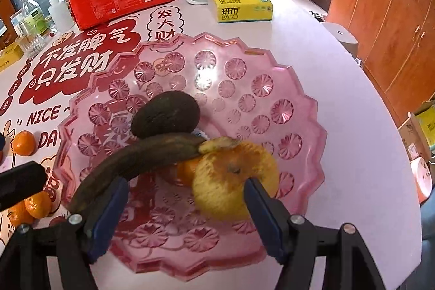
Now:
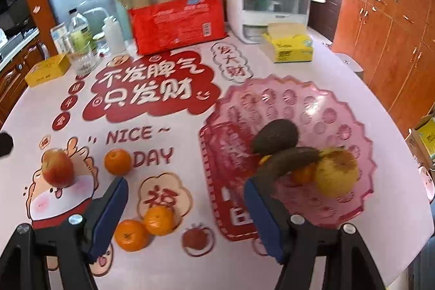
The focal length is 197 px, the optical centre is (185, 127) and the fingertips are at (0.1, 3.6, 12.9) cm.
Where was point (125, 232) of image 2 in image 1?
[11, 210]
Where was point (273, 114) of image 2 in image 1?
[180, 85]
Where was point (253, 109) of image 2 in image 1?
[149, 80]
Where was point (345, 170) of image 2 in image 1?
[233, 183]
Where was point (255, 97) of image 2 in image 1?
[155, 64]
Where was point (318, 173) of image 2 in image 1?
[192, 178]
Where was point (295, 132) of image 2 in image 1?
[195, 110]
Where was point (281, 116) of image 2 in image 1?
[190, 87]
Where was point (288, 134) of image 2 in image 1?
[169, 113]
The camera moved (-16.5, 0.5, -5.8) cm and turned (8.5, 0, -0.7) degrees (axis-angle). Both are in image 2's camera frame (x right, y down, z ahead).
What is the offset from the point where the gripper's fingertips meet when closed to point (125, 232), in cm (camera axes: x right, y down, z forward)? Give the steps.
Same point in image 1: (11, 210)
Lens distortion: too large to triangulate
Depth by eye ~ 21.1 cm
Right of the camera ~ -7.5 cm
Down from the camera ~ 13.0 cm
From the fingertips = (right, down, depth) - fingertips = (-7.5, 13.0, 21.1) - (0.1, 3.6, 12.9) = (-7.6, 9.4, 8.2) cm
Is that point where the fingertips would close? no
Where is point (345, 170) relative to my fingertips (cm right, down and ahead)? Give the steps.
Same point in image 1: (233, 183)
Lens distortion: too large to triangulate
Depth by eye ~ 17.9 cm
Right of the camera ~ 19.7 cm
Down from the camera ~ 5.3 cm
From the fingertips = (right, down, depth) - fingertips = (19.7, 5.3, 17.9) - (0.1, 3.6, 12.9) = (19.6, 1.7, 5.0) cm
Is that point where the fingertips would close? no
